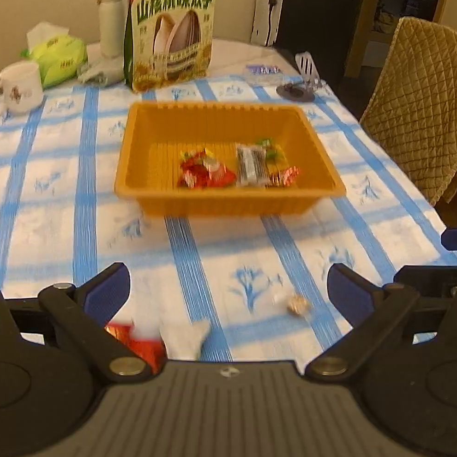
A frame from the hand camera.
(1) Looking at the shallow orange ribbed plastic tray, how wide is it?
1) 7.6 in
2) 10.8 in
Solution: 2
